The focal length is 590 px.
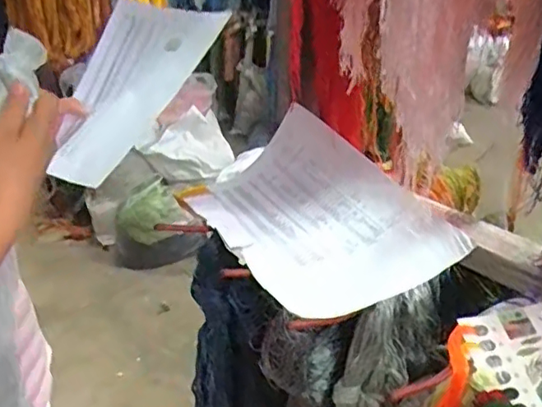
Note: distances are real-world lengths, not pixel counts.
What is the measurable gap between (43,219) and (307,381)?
235.4 cm

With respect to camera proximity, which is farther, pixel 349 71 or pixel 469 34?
pixel 349 71

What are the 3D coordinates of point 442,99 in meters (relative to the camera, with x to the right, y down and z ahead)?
(0.149, -0.091, 0.516)

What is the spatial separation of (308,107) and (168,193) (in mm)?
1825

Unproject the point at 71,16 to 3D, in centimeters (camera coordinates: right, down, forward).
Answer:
(-81.8, -76.7, 243.5)

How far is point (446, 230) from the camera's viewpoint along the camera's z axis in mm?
580

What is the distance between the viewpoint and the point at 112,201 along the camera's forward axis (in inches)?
96.80

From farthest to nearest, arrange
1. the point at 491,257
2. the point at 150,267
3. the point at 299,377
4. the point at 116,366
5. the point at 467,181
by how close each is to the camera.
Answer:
the point at 150,267 > the point at 116,366 > the point at 467,181 > the point at 299,377 > the point at 491,257

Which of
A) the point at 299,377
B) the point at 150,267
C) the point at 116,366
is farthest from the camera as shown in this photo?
the point at 150,267

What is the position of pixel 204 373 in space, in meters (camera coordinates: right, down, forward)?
(-0.081, 0.206, 0.719)

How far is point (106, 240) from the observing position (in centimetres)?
249.2

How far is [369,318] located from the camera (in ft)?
1.837

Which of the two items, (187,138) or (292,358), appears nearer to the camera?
(292,358)

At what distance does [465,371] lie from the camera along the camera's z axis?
47.6 cm

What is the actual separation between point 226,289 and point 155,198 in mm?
1757

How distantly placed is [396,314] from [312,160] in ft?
0.717

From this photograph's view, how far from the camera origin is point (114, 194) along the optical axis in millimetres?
2456

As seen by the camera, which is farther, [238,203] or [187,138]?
[187,138]

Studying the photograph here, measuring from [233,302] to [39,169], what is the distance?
24.9 centimetres

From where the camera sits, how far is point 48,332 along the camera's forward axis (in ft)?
7.171

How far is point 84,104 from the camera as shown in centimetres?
81.1

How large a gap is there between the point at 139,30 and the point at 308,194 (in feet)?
1.124

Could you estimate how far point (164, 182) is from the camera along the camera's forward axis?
2.481m
